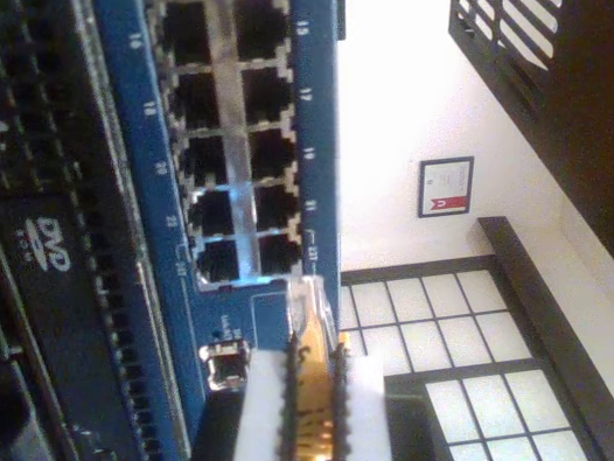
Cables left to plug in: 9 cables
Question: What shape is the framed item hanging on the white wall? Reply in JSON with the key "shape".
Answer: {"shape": "rectangle"}

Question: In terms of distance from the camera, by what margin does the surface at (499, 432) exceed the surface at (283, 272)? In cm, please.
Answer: 347.1 cm

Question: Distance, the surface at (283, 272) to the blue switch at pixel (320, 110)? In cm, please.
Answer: 4.6 cm

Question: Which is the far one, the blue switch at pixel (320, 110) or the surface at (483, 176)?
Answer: the surface at (483, 176)

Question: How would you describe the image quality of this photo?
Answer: Grainy and slightly blurry

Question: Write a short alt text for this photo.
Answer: A gripper holds a clear network cable plug near a blue panel of numbered ports.

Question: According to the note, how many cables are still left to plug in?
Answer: There are 9 cables left to plug in.

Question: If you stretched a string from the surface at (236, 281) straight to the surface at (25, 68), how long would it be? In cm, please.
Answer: 7.3 cm

